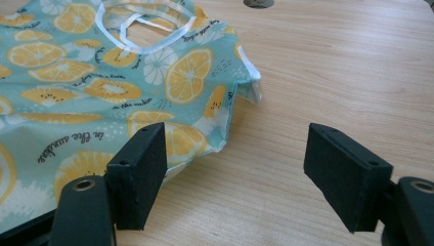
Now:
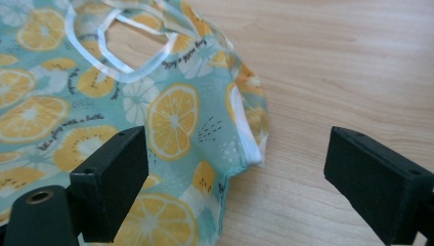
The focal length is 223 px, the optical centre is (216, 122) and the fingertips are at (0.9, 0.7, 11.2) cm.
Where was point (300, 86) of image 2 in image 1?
[287, 73]
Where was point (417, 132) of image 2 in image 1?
[378, 107]
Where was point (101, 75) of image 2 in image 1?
[124, 52]
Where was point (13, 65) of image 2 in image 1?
[49, 40]
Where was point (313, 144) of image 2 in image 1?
[297, 111]
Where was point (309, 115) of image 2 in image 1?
[294, 92]
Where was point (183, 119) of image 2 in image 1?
[198, 70]
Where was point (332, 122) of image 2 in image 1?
[312, 97]
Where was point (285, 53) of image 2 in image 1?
[275, 51]
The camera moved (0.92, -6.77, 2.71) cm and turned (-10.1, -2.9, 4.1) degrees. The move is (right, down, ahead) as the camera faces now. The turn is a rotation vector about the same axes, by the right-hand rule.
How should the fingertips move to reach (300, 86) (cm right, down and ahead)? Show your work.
In image 1: (287, 73)
Lens distortion: small
With the camera's turn undone = (287, 73) rotated by (10.1, 2.9, -4.1) degrees = (299, 22)
Parallax in y = 22 − 86 = -64 px
Pixels from centre = 22 − 122 = -100 px
Depth = (focal length × move down − pixels from centre × move ahead) / parallax = (223 × (-6.77) − (-100) × 2.71) / (-64) = (-1509.71 − (-271)) / (-64) = -1238.71 / (-64) = 19.4 cm
Right of the camera = (x − centre x) × depth / focal length = (300 − 216) × 19.4 / 223 = 7.3 cm
Down from the camera = (y − centre y) × depth / focal length = (86 − 122) × 19.4 / 223 = -3.1 cm
From the fingertips = (right, down, depth) − fingertips = (7.3, -3.1, 19.4) − (0.9, 0.7, 11.2) = (6.4, -3.8, 8.2) cm
Would the fingertips close on that exact spot? no
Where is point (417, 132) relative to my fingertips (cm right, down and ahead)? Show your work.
In image 1: (378, 107)
Lens distortion: small
With the camera's turn undone = (378, 107) rotated by (10.1, 2.9, -4.1) degrees = (399, 52)
Parallax in y = 52 − 132 = -80 px
Pixels from centre = 52 − 122 = -70 px
Depth = (focal length × move down − pixels from centre × move ahead) / parallax = (223 × (-6.77) − (-70) × 2.71) / (-80) = (-1509.71 − (-189.7)) / (-80) = -1320.01 / (-80) = 16.5 cm
Right of the camera = (x − centre x) × depth / focal length = (417 − 216) × 16.5 / 223 = 14.9 cm
Down from the camera = (y − centre y) × depth / focal length = (132 − 122) × 16.5 / 223 = 0.7 cm
From the fingertips = (right, down, depth) − fingertips = (14.9, 0.7, 16.5) − (0.9, 0.7, 11.2) = (14.0, 0.0, 5.3) cm
Would the fingertips close on that exact spot? no
